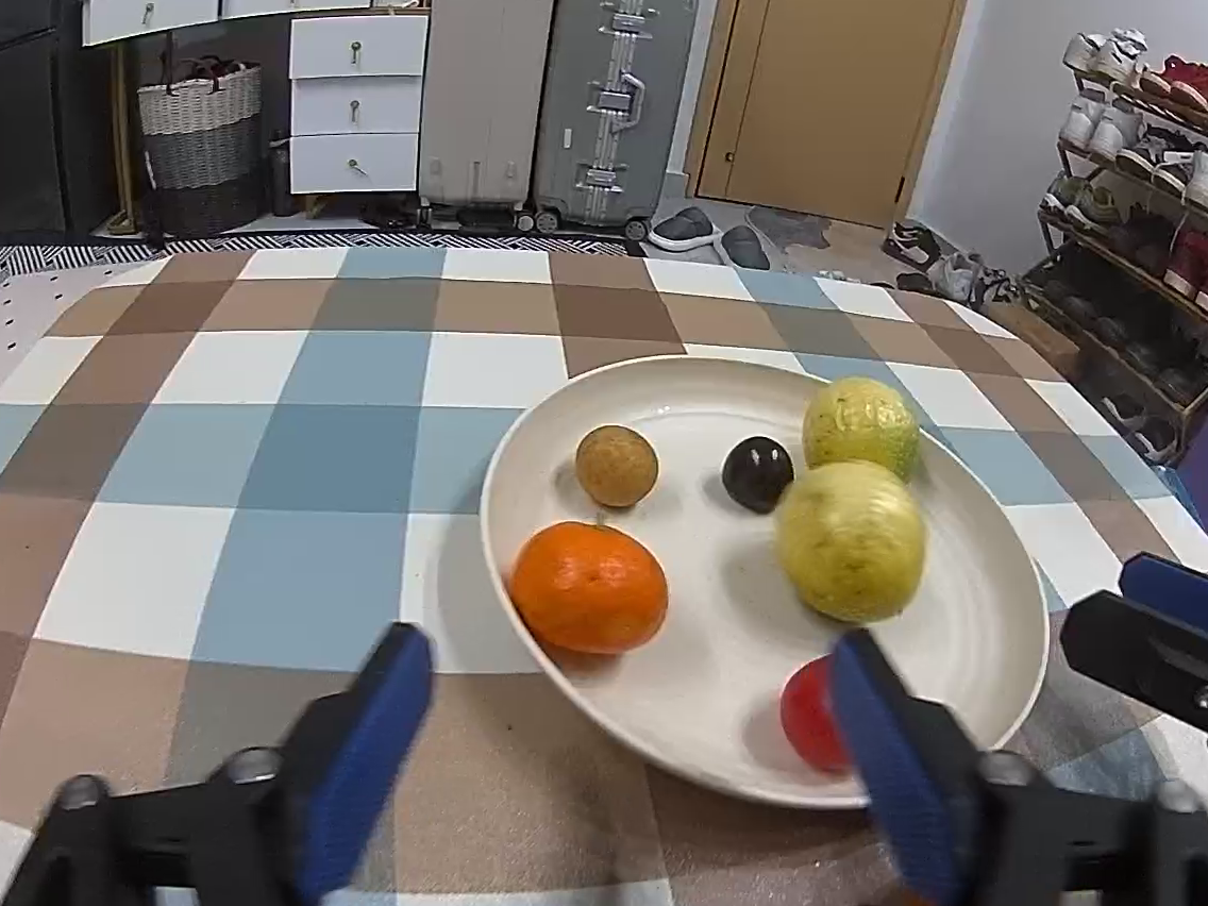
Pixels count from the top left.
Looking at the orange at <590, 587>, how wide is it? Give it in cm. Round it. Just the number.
5

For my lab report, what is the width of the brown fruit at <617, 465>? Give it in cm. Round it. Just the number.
3

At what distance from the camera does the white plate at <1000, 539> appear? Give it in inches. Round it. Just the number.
9

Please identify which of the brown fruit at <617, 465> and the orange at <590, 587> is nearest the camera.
orange

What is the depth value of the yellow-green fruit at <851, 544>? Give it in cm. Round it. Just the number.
20

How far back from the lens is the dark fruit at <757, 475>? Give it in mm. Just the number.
250

